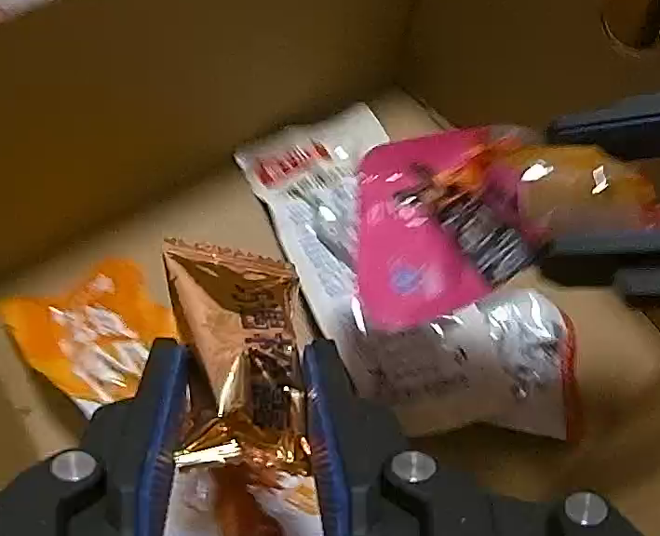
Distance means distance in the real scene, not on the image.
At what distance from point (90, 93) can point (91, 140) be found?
23 mm

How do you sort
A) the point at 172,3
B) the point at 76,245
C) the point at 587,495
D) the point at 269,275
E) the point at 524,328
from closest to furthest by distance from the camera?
the point at 587,495 → the point at 269,275 → the point at 172,3 → the point at 524,328 → the point at 76,245

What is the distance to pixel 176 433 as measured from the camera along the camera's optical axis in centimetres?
9.2

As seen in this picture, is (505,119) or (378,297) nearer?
(378,297)

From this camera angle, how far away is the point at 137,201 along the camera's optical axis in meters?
0.266

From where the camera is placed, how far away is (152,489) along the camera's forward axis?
74mm

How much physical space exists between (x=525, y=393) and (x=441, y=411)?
37 millimetres

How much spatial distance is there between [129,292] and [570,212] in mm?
175

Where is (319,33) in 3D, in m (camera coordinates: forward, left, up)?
(0.263, 0.003, 0.114)

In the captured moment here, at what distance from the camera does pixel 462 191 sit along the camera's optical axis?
140mm

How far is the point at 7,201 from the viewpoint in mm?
212

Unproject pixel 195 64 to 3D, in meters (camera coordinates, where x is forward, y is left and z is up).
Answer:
(0.229, 0.057, 0.087)

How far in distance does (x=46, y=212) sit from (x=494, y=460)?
0.220 metres

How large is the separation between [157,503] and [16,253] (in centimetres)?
20.4

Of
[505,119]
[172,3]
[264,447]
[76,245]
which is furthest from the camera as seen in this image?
[505,119]

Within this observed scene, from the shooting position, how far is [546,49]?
0.781 ft

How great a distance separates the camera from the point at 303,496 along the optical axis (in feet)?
0.558

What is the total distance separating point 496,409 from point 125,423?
0.167 m

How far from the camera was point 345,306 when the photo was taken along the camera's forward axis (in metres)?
0.235

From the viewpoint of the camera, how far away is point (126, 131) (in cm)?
23.1

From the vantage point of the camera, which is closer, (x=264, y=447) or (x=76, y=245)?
(x=264, y=447)

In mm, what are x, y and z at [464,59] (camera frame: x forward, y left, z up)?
(280, -73, 107)

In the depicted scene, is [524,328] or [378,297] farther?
[524,328]
